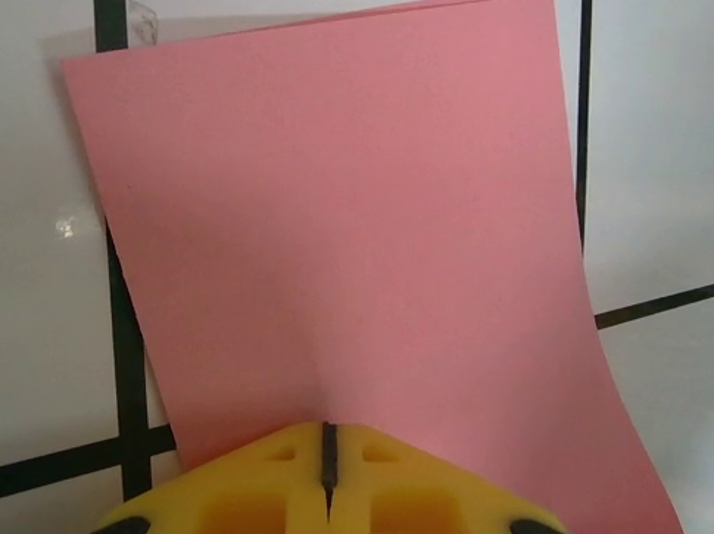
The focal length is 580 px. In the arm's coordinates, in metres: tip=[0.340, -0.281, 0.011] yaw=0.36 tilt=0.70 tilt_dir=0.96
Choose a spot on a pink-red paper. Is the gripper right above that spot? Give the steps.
Pink-red paper: at (339, 202)
Going straight down, the gripper lands at: (321, 448)
Gap right in the image ≈ 0.003 m
Gap up in the image ≈ 0.041 m
Image right, in the arm's axes = (cos(yaw), sin(yaw)) = (cos(0.36), sin(0.36)) = (0.936, 0.352)
Image up, in the arm's axes = (-sin(yaw), cos(yaw)) = (-0.352, 0.936)
Move = gap right × image right + gap up × image up = 0.003 × (0.936, 0.352) + 0.041 × (-0.352, 0.936) = (-0.012, 0.039) m
Target = tip + move = (0.340, -0.281) + (-0.012, 0.039) = (0.328, -0.242) m
Length of the move = √((-0.012)² + 0.039²) = 0.041 m
Lined up (within 0.02 m)? 0.041 ≥ 0.02, so no
